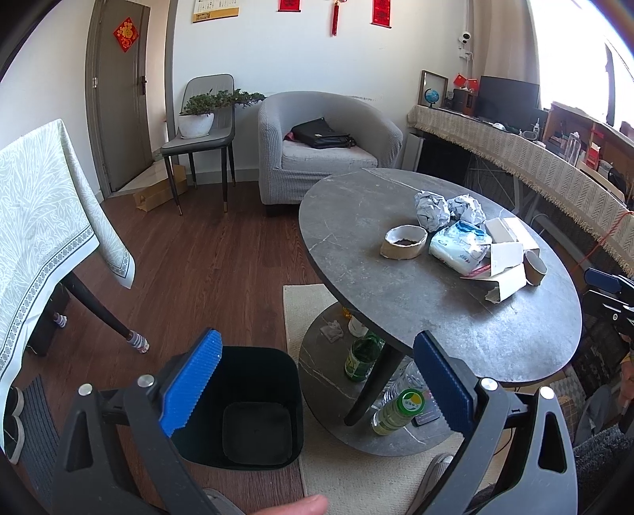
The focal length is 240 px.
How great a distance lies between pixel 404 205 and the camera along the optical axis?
34.7cm

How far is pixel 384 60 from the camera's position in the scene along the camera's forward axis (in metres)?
1.202

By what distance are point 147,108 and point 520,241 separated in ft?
10.059

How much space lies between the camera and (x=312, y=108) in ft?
4.340

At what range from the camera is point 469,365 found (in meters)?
0.147

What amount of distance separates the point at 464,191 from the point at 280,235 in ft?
2.880

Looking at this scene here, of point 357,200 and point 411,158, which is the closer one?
point 357,200

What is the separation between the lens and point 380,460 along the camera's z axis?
45.0cm

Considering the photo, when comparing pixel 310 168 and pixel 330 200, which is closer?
pixel 330 200

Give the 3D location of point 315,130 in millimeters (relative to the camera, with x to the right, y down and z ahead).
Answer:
(5, -772, 1272)

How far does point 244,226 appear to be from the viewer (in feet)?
4.009

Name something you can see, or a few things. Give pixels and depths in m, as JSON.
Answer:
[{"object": "black bin", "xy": [254, 404], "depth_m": 0.553}]

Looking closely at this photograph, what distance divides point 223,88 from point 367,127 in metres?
0.930

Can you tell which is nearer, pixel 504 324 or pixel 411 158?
pixel 504 324

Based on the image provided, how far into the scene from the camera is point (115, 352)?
593 millimetres

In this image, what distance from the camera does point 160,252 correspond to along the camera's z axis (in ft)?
3.345

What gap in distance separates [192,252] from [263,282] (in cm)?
40.9

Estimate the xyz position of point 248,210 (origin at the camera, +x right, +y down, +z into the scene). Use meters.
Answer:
(-0.384, -0.301, 1.352)
